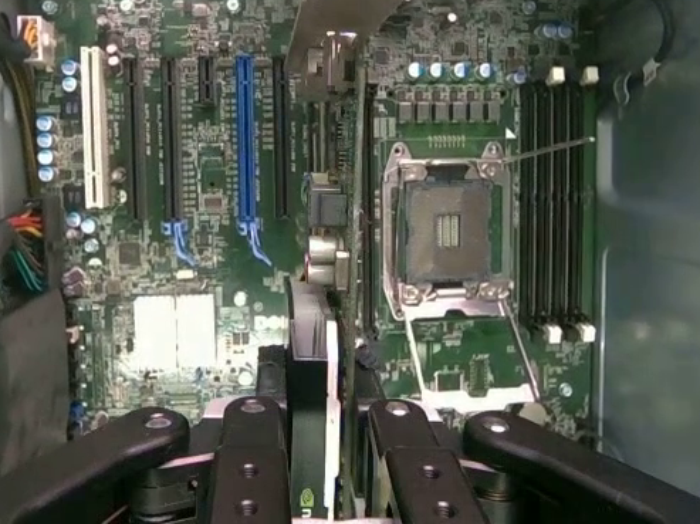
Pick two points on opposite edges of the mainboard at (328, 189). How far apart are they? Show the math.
Real span ~ 31.1 cm
Edges: (46, 188), (590, 191)
Span in pixels = sqrt((590 - 46)**2 + (191 - 188)**2) = 544 px
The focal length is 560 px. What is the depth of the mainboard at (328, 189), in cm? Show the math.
Depth = focal length * real span / span in pixels = 560 * 31.1 / 544 = 32.0 cm
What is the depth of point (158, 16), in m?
0.31
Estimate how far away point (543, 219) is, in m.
0.33
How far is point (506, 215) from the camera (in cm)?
32.6
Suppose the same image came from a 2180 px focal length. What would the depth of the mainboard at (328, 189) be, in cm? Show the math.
Depth = focal length * real span / span in pixels = 2180 * 31.1 / 544 = 124.6 cm
